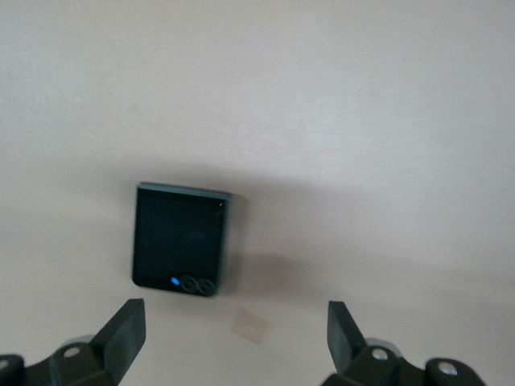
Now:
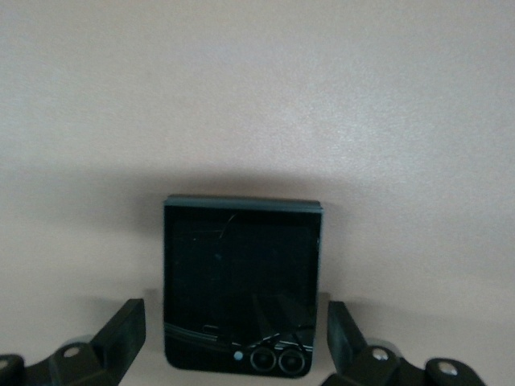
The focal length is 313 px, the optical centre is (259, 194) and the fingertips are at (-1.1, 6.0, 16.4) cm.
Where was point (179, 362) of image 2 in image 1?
[139, 282]
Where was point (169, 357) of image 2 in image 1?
[133, 279]
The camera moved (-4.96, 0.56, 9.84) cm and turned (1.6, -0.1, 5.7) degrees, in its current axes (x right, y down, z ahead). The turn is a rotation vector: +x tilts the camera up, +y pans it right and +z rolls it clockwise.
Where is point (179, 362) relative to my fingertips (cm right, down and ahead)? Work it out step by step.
Match in image 1: (139, 282)
Lens distortion: small
Corrected for the turn = (139, 282) rotated by (-1.6, 0.1, -5.7) degrees = (148, 303)
Disparity in y = 303 - 362 = -59 px
Pixels from centre = 303 - 194 = 109 px
Depth = (focal length × move down - pixels from centre × move ahead) / disparity = (313 × 0.56 - 109 × 9.84) / (-59) = (175.28 - 1072.56) / (-59) = -897.28 / (-59) = 15.2 cm
Right of the camera ≈ -4.0 cm
Down from the camera ≈ 8.3 cm
Offset = (right, down, depth) - fingertips = (-4.0, 8.3, 15.2) - (-1.1, 6.0, 16.4) = (-2.9, 2.3, -1.2) cm
Between the fingers? no
